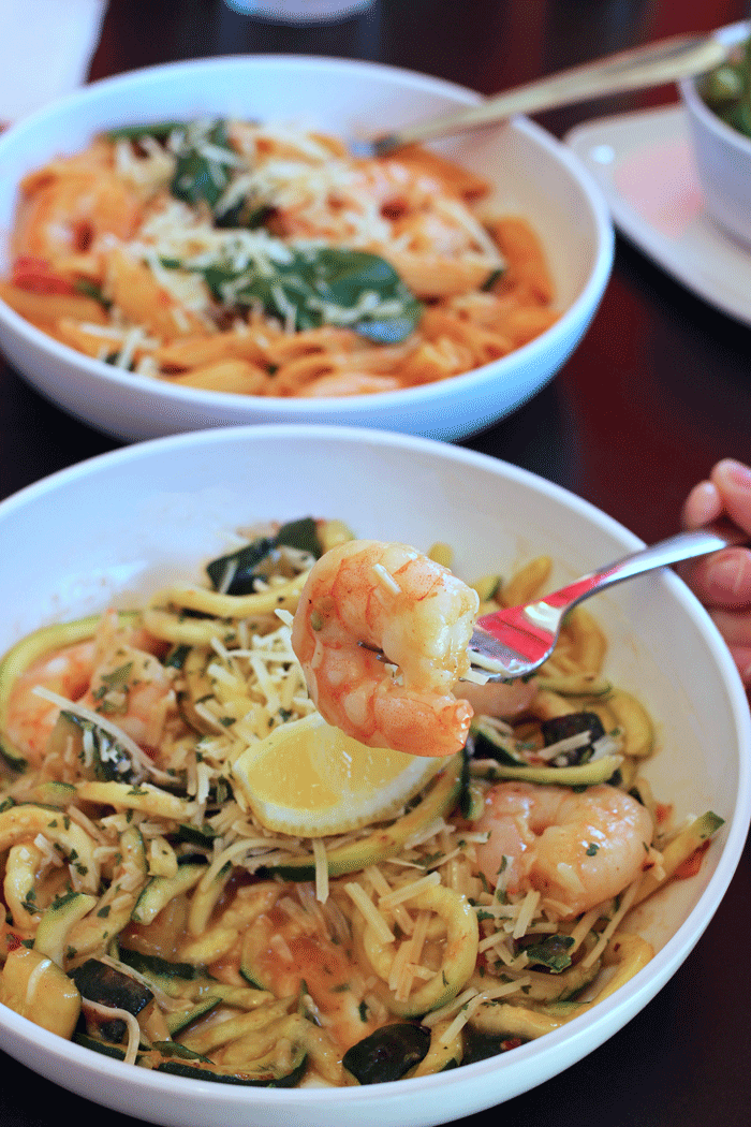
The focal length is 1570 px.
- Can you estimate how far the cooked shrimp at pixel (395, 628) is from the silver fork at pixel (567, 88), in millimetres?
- approx. 410 mm
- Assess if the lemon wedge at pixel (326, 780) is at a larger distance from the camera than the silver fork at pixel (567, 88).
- no
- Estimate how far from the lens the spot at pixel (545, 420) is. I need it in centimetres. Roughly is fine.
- approx. 62 cm
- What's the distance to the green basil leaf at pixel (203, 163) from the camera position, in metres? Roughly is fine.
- approx. 0.69 m
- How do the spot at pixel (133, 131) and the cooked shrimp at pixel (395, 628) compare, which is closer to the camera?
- the cooked shrimp at pixel (395, 628)
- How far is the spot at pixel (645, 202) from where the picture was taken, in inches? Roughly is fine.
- approx. 28 in
